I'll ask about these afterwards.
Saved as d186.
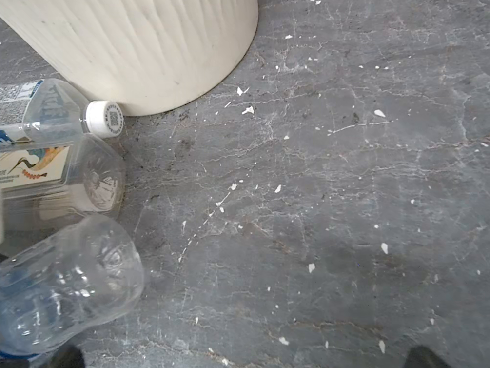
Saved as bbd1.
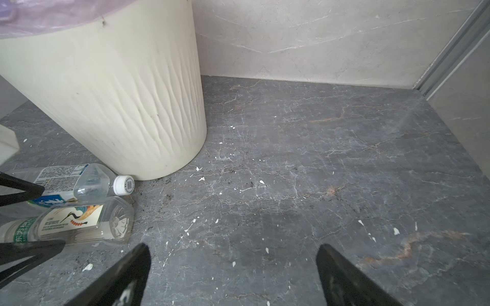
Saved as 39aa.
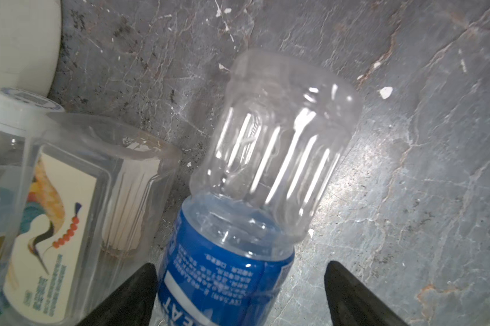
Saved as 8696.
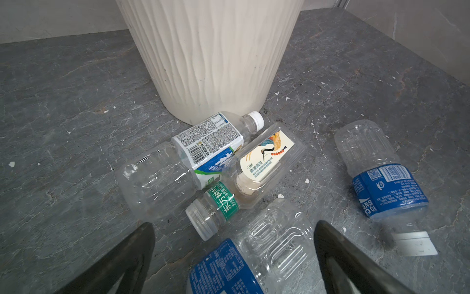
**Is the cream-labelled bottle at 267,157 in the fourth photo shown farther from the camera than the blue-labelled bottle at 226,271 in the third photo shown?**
Yes

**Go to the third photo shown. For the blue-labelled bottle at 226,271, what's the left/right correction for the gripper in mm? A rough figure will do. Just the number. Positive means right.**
-6

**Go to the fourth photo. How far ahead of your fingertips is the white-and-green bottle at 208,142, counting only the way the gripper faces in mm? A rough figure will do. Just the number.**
115

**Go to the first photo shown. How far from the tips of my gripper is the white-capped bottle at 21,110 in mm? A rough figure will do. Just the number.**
272

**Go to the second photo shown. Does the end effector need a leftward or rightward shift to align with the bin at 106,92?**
left

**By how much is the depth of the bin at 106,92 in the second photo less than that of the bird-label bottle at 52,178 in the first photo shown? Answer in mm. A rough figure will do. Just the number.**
51

